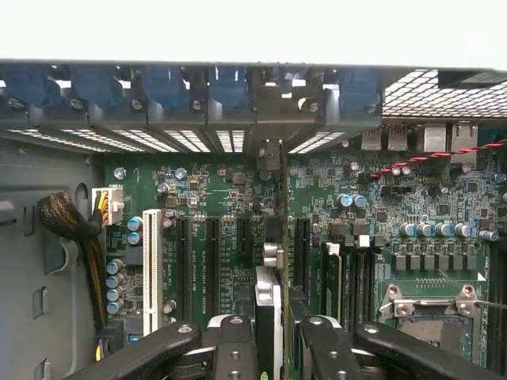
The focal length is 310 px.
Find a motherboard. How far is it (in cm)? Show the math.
Location: (390, 248)
Opposite edges: (106, 234), (489, 258)
Size in pixels = √((489 - 106)² + (258 - 234)²) = 384 px
Actual size ≈ 27.5 cm
Depth = focal length × actual size / size in pixels = 310 × 27.5 / 384 = 22.2 cm
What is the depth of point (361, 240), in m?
0.20
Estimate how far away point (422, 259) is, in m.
0.22
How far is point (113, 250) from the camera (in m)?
0.21
